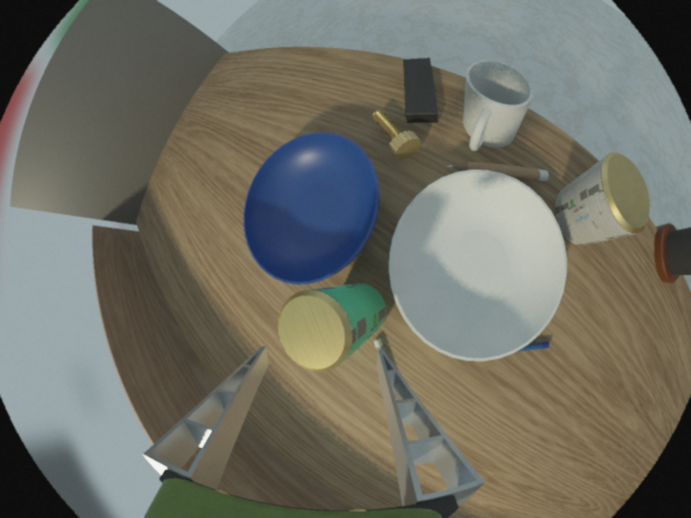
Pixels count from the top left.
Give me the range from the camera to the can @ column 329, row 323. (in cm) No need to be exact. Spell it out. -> sixteen centimetres
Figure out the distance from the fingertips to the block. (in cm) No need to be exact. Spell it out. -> thirty-two centimetres
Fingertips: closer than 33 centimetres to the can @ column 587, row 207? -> yes
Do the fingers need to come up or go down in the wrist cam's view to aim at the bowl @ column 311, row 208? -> up
